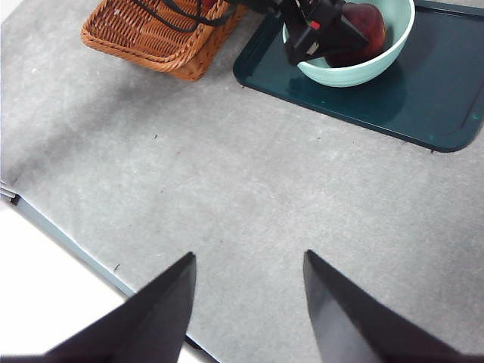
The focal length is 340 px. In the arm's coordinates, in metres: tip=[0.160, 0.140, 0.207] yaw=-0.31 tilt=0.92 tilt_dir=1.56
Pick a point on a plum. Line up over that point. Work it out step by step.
Plum: pixel (362, 23)
Going straight down, the gripper lands at: (328, 319)
Offset right in the image ≈ 0.067 m
Offset up in the image ≈ 0.244 m
Image right, in the arm's axes = (cos(yaw), sin(yaw)) = (cos(-0.31), sin(-0.31)) = (0.952, -0.305)
Image up, in the arm's axes = (-sin(yaw), cos(yaw)) = (0.305, 0.952)
Move = offset right × image right + offset up × image up = 0.067 × (0.952, -0.305) + 0.244 × (0.305, 0.952) = (0.138, 0.212) m
New position = tip + move = (0.160, 0.140) + (0.138, 0.212) = (0.298, 0.352) m
Length of the move = √(0.138² + 0.212²) = 0.253 m
Already lined up (within 0.02 m)? 0.253 ≥ 0.02, so no
